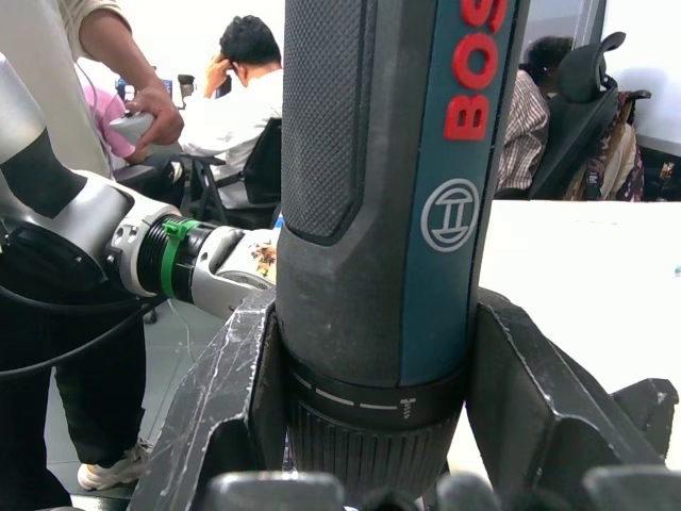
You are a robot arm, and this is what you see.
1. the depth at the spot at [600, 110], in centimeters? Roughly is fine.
97
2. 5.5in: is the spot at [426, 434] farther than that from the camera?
No.
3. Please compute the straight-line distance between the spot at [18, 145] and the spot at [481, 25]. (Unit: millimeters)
248
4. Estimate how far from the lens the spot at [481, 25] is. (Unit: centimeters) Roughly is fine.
6
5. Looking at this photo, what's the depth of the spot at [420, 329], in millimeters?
67
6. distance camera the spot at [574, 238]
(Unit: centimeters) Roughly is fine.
55
